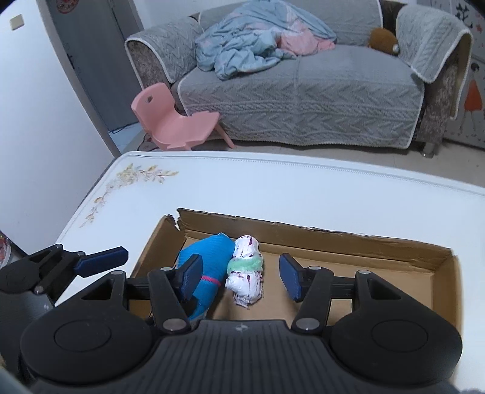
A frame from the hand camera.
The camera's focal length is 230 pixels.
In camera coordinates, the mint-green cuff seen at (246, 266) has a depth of 21 centimeters.
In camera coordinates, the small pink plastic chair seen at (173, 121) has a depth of 103 centimeters.
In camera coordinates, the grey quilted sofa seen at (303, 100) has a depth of 86 centimeters.
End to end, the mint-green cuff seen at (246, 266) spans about 8 centimeters.
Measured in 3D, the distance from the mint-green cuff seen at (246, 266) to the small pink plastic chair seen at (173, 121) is 100 centimeters.
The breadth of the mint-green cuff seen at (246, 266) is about 4 centimeters.
